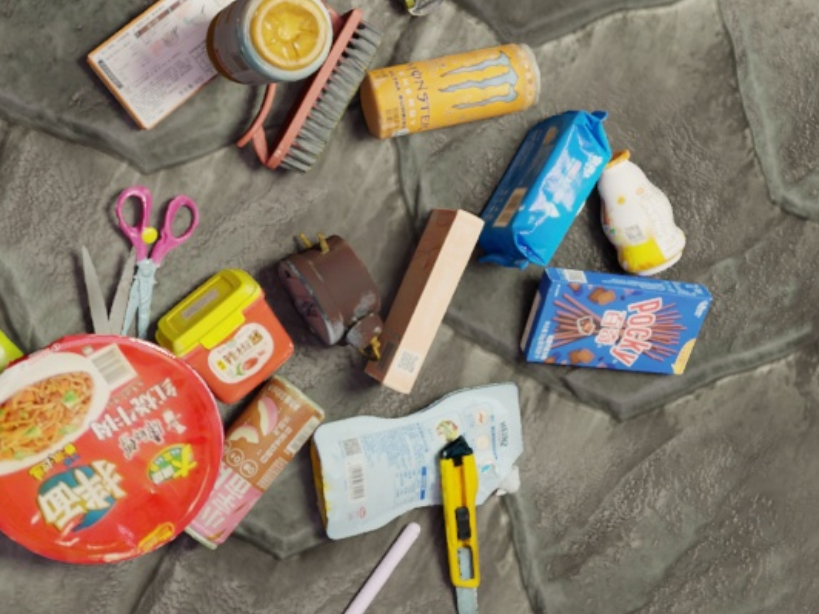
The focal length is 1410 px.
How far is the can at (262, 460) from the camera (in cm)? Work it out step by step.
Edge pixels: (301, 391), (186, 532)
Actual span ≈ 15.2 cm
Span in the image = sqrt((301 - 186)^2 + (532 - 391)^2) = 182 px
Depth = focal length * actual span / span in the image = 1410 * 15.2 / 182 = 117.8 cm
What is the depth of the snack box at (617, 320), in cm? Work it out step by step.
Edge pixels: (529, 313), (699, 333)
Actual span ≈ 15.3 cm
Span in the image = sqrt((699 - 529)^2 + (333 - 313)^2) = 171 px
Depth = focal length * actual span / span in the image = 1410 * 15.3 / 171 = 126.2 cm
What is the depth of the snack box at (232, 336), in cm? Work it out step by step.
Edge pixels: (168, 351), (255, 279)
Actual span ≈ 9.2 cm
Span in the image = sqrt((255 - 168)^2 + (351 - 279)^2) = 113 px
Depth = focal length * actual span / span in the image = 1410 * 9.2 / 113 = 114.8 cm
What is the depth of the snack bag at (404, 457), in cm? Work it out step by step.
Edge pixels: (315, 485), (522, 435)
Actual span ≈ 18.6 cm
Span in the image = sqrt((522 - 315)^2 + (485 - 435)^2) = 213 px
Depth = focal length * actual span / span in the image = 1410 * 18.6 / 213 = 123.1 cm
